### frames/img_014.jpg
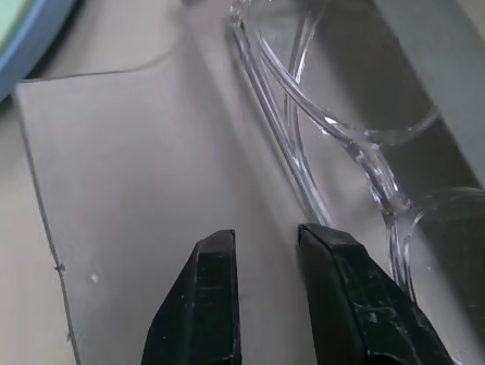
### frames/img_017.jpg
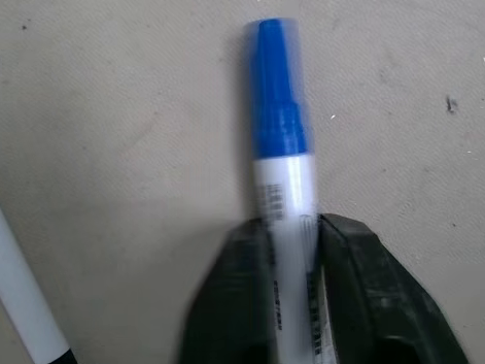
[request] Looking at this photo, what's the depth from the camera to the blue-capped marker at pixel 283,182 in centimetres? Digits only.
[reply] 9.6
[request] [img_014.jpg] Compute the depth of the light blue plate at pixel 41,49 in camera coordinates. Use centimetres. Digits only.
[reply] 16.8
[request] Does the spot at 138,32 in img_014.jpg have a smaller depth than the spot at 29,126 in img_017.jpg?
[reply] nope
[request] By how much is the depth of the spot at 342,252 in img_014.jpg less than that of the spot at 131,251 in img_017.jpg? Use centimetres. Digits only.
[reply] 3.2
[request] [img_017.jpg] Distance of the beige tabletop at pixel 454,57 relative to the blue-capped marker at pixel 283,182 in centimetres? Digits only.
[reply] 6.1
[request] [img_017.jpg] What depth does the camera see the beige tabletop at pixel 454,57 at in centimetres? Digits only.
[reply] 11.0
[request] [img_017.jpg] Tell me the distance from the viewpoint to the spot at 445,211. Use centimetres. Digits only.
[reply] 11.4
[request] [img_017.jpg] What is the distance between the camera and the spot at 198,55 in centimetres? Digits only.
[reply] 10.7
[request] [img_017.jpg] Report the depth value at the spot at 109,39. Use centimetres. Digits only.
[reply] 10.6
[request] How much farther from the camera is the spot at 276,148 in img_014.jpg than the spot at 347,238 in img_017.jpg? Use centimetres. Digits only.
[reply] 3.6
